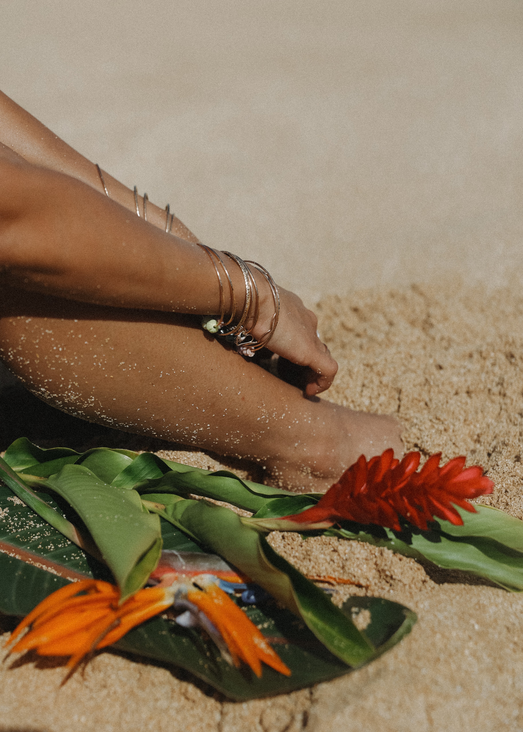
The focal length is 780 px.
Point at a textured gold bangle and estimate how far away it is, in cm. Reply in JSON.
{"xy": [276, 306], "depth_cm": 61.2}
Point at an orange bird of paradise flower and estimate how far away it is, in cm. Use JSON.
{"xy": [110, 621], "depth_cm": 44.9}
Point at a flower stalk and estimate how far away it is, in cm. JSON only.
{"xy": [398, 492], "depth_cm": 47.3}
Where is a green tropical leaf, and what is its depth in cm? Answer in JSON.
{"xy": [271, 574], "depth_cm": 46.5}
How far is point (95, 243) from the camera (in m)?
0.490
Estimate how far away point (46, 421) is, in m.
0.766
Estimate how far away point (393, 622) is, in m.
0.475
